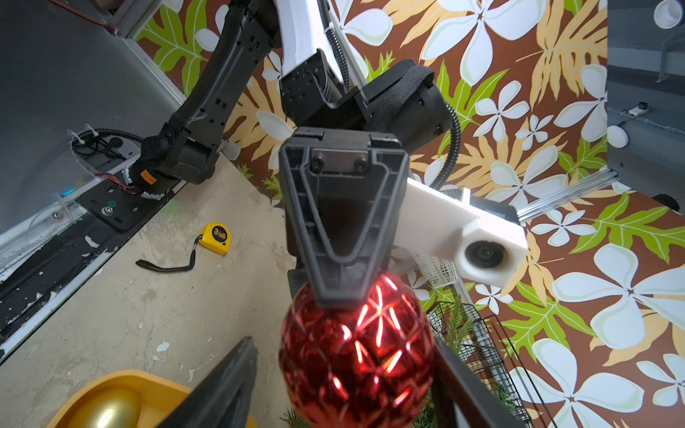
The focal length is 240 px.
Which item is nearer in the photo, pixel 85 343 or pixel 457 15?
pixel 85 343

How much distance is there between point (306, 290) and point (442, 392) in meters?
0.057

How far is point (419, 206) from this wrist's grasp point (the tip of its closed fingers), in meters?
0.086

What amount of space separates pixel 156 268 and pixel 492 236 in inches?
18.32

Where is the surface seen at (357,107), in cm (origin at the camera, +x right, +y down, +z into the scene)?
(1.5, -9.1, 22.1)

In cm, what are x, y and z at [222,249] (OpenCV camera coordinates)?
(-24.5, 7.0, 49.5)

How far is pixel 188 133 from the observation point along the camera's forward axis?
35.6 cm

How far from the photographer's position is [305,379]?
7.1 cm

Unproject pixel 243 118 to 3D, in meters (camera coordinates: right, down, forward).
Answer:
(-0.270, -0.245, 0.666)

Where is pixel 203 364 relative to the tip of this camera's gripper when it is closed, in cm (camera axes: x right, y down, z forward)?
(-22.4, 17.9, 29.5)

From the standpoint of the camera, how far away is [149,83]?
544 mm

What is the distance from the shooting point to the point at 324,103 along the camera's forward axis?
0.219 metres

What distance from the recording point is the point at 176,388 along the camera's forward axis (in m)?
0.290

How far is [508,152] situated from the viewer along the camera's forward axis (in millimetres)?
717

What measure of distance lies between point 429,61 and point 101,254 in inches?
28.47

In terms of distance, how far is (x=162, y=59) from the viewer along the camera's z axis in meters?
0.576

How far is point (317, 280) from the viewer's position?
0.075 meters

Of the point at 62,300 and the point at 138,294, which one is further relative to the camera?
the point at 138,294

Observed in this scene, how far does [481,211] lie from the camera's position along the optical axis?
0.140 metres

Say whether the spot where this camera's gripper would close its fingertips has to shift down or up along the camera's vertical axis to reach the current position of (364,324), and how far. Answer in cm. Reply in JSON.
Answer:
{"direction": "up", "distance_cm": 2.0}

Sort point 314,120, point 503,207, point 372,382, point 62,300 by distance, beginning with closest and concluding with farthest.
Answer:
point 372,382, point 503,207, point 314,120, point 62,300

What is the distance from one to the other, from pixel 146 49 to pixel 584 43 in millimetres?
1030

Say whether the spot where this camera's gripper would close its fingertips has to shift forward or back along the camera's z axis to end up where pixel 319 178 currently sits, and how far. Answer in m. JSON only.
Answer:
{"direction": "forward", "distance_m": 0.022}

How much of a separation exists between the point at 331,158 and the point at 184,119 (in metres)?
0.337

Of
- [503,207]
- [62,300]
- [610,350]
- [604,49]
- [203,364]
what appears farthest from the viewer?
[604,49]

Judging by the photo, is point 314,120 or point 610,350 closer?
point 314,120

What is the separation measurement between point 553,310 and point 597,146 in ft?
1.551
